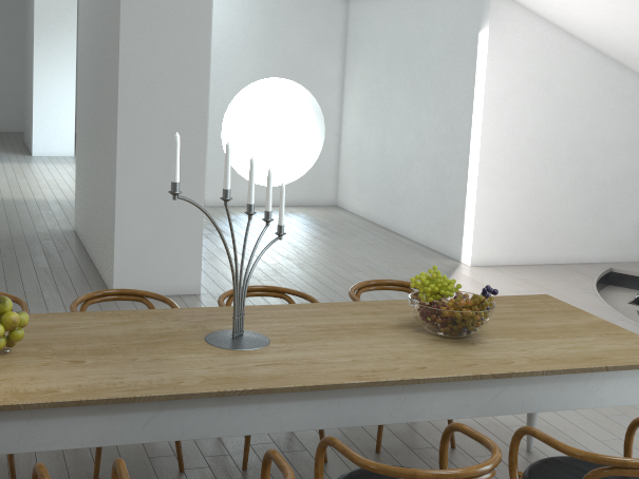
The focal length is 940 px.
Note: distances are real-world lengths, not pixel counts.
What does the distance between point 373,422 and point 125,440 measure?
36.3 inches

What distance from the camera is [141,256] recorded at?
7245 millimetres

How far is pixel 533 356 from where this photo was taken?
388cm

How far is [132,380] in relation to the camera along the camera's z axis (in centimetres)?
328

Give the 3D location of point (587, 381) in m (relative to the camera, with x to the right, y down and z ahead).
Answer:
(1.05, 0.55, 3.85)

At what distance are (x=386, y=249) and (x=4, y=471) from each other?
19.2 feet

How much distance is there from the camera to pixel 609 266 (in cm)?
949

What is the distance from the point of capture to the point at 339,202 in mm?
12066

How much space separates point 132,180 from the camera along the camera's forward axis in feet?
23.3

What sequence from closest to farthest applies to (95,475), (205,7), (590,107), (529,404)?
1. (529,404)
2. (95,475)
3. (205,7)
4. (590,107)

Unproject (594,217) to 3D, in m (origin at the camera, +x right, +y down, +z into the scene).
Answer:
(2.69, -0.22, 9.51)

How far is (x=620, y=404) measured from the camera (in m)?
3.93

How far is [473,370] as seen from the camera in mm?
3647

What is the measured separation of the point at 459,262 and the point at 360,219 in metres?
2.18

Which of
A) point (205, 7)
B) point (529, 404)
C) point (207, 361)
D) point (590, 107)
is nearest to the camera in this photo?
point (207, 361)

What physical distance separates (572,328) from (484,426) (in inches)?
44.7

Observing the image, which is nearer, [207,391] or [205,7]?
[207,391]

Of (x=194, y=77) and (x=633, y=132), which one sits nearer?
(x=194, y=77)

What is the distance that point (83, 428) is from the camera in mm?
3141

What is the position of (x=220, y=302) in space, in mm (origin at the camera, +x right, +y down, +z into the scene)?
(-496, 312, 4670)

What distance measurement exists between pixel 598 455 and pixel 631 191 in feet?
22.6

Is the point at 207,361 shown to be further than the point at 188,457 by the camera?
No

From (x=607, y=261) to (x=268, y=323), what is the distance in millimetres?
6398
